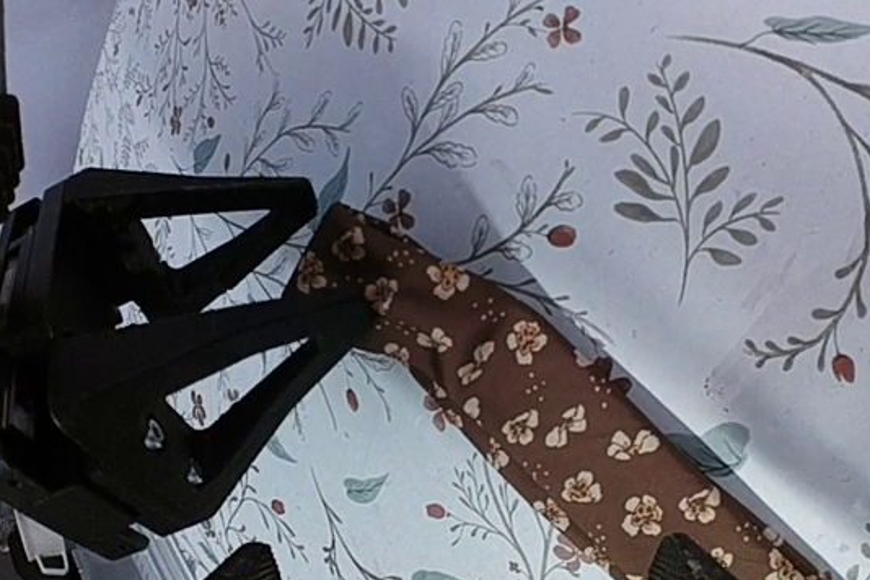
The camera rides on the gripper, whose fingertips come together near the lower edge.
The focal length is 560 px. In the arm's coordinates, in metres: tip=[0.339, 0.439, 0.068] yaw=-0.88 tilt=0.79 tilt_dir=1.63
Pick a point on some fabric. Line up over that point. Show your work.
Fabric: at (554, 424)
Where the gripper would land: (581, 489)
Offset right in the image: about -0.008 m
Offset up in the image: about 0.016 m
Image right, in the arm's axes = (cos(yaw), sin(yaw)) = (cos(-0.88), sin(-0.88)) = (0.637, -0.771)
Image up, in the arm's axes = (-sin(yaw), cos(yaw)) = (0.771, 0.637)
Move = offset right * image right + offset up * image up = -0.008 * (0.637, -0.771) + 0.016 * (0.771, 0.637) = (0.007, 0.016) m
Target = tip + move = (0.339, 0.439) + (0.007, 0.016) = (0.346, 0.455) m
Length of the move = sqrt(0.007^2 + 0.016^2) = 0.017 m
Lined up to begin with (within 0.02 m)? 0.017 < 0.02, so yes
